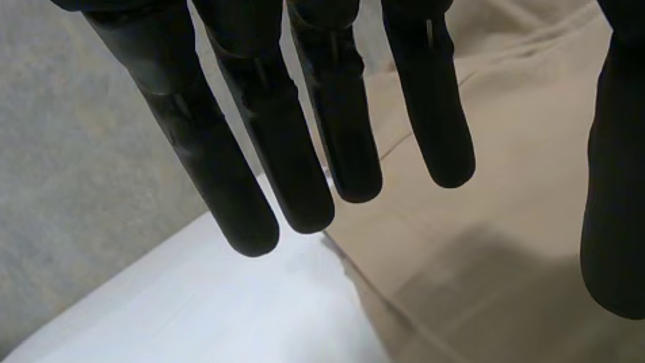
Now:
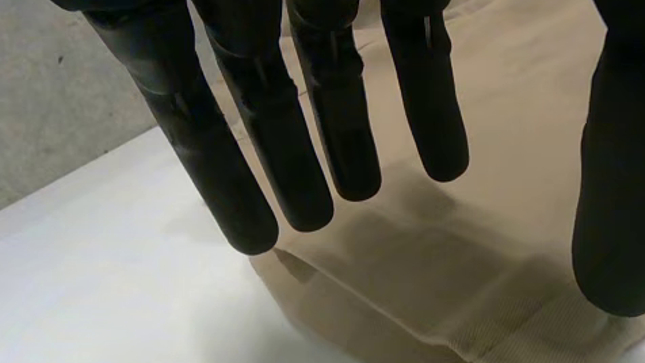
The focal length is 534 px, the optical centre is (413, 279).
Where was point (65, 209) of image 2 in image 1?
[209, 244]
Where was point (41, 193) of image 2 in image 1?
[188, 229]
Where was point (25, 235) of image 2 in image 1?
[177, 270]
